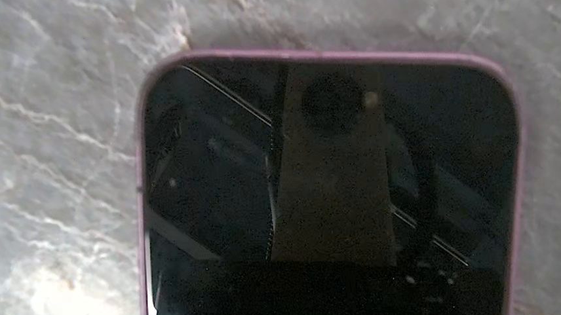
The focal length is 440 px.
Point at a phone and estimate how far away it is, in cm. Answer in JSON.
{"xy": [331, 169], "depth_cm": 8.6}
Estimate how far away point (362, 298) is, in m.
0.09
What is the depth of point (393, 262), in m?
0.09
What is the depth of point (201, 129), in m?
0.09
